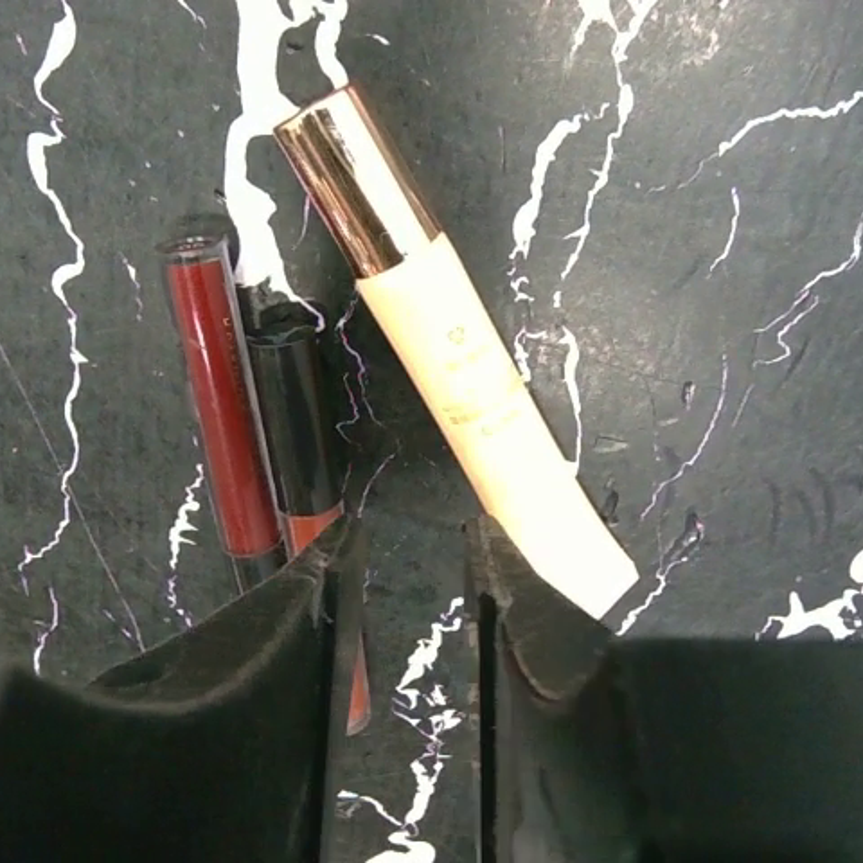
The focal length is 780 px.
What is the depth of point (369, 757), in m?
0.21
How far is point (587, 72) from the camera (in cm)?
13.7
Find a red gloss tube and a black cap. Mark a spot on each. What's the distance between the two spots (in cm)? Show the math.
Red gloss tube: at (198, 261), depth ~ 14.1 cm
Black cap: at (304, 448), depth ~ 15.8 cm
Offset across the image ~ 3.8 cm
Depth offset = 15.8 - 14.1 = 1.7 cm
Total distance = sqrt(offset across the image**2 + depth offset**2) = sqrt(3.8**2 + 1.7**2) = 4.2 cm
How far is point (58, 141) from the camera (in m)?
0.14
